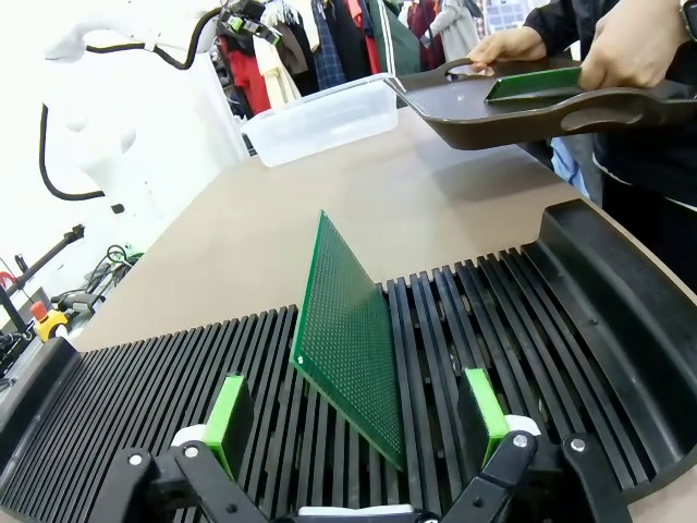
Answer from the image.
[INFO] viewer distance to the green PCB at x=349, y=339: 6.5 in
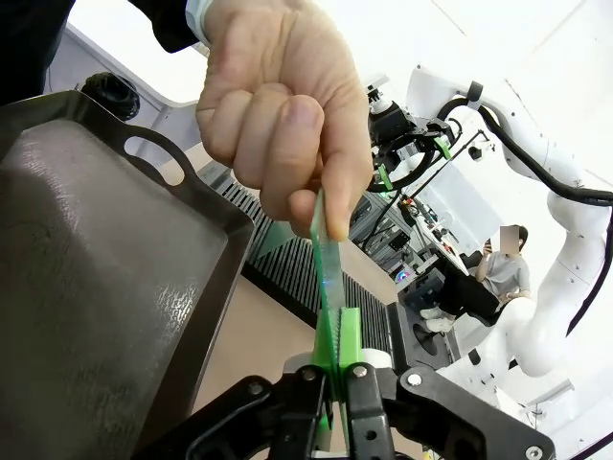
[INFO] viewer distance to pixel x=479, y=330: 132.3 in
